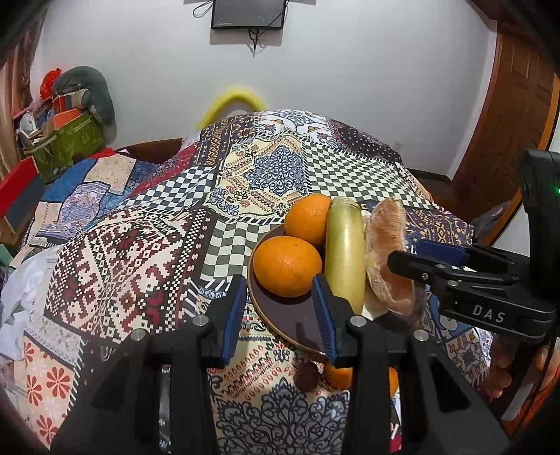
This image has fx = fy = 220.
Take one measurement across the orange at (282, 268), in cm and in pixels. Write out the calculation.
Actual size ≈ 5.5 cm
Edge pixels: (269, 291), (301, 239)
Size in pixels = sqrt((301 - 269)^2 + (291 - 239)^2) = 61 px
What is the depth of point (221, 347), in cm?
6.8
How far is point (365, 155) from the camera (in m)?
0.506
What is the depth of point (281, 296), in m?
0.184
